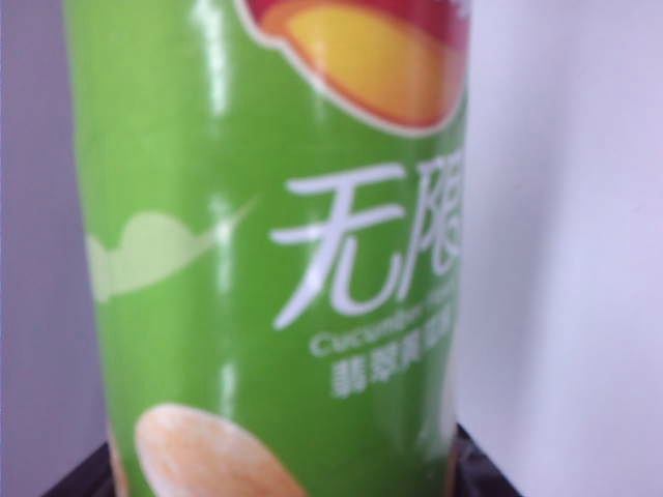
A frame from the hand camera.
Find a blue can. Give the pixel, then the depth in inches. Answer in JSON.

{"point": null, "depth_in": null}

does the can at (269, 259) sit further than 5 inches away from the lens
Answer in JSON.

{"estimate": false}

